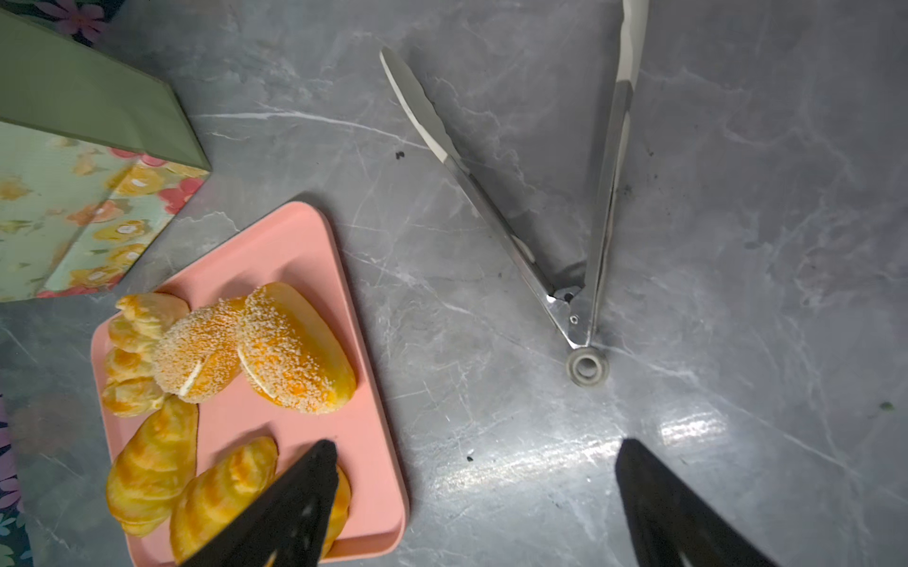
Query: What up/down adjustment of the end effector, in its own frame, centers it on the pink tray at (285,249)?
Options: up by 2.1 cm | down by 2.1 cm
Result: down by 2.1 cm
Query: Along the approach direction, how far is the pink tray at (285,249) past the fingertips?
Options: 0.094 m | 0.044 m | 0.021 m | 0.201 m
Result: 0.201 m
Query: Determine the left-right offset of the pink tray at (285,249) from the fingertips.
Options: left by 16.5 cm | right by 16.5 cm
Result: left by 16.5 cm
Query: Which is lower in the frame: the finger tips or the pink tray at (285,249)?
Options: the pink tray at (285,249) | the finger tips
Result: the finger tips
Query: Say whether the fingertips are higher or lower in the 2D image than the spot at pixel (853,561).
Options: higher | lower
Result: higher
